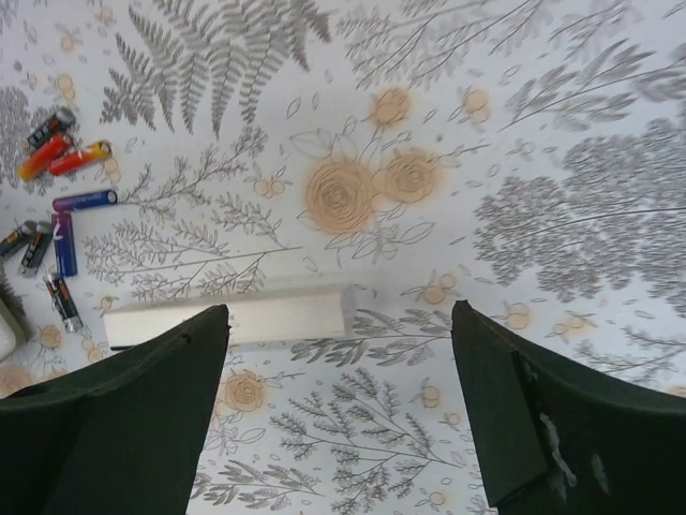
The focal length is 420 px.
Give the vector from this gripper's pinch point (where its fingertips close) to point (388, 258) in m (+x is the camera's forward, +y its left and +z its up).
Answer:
(0.093, -0.027, 0.021)

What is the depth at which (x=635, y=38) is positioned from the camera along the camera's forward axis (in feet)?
0.66

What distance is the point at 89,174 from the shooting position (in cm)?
27.5

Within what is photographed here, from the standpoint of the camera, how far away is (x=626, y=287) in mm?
219

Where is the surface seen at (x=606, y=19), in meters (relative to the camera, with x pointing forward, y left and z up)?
(0.202, -0.128, 0.118)

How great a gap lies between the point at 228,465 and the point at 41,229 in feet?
0.67

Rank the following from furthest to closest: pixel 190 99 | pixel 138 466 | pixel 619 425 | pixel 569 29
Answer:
pixel 190 99 → pixel 569 29 → pixel 138 466 → pixel 619 425

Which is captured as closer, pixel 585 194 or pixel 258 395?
pixel 585 194

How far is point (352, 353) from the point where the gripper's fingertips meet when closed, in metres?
0.11

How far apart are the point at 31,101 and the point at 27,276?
0.12 m

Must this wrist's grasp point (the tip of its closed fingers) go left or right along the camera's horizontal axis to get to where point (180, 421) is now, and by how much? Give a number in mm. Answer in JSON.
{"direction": "left", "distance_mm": 40}

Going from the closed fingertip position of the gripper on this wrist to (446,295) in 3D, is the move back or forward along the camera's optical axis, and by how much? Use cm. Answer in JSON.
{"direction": "forward", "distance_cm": 9.0}

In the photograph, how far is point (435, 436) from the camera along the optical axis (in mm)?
253

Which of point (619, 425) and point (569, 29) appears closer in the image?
point (619, 425)

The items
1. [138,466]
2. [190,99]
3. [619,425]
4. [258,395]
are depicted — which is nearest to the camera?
[619,425]

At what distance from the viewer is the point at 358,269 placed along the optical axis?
247 mm

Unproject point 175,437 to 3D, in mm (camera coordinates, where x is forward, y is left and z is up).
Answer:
(103, 42, -43)

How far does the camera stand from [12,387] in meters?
0.32

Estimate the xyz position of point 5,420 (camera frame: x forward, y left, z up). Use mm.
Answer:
(53, 43, -20)

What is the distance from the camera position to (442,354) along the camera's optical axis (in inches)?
9.64

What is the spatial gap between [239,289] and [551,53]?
0.22m

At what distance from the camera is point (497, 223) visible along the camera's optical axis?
22.7 cm

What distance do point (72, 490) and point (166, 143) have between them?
0.23m

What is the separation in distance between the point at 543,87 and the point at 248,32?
165mm

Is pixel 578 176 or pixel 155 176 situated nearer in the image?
pixel 578 176

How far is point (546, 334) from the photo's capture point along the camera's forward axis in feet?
0.76

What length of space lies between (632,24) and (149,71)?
0.865ft
